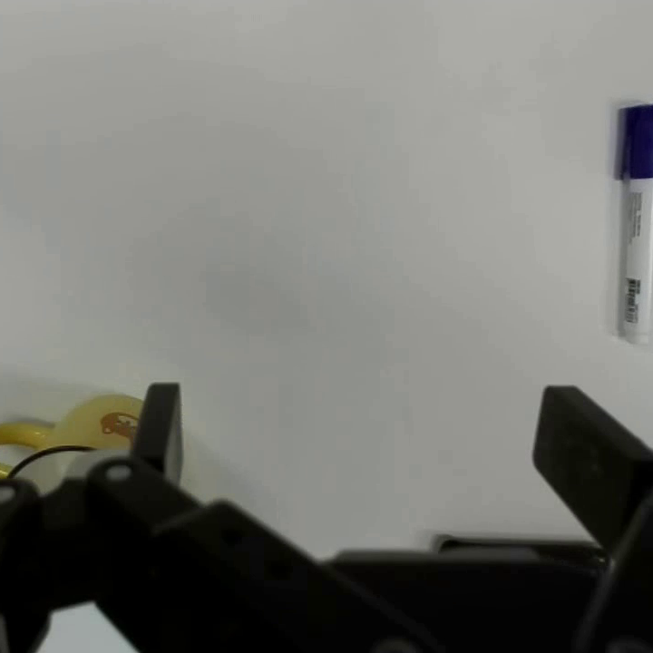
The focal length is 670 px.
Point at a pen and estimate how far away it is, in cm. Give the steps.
Location: (640, 228)
Endpoints: (631, 342), (646, 105)
Size in the image = √((646 - 631)² + (342 - 105)²) = 237 px
Real size ≈ 13.0 cm
Depth = focal length × real size / size in the image = 670 × 13.0 / 237 = 36.8 cm
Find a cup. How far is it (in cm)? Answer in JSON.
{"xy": [84, 423], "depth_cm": 38.6}
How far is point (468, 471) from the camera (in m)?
0.43
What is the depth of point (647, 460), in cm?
12.5
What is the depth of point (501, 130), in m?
0.36
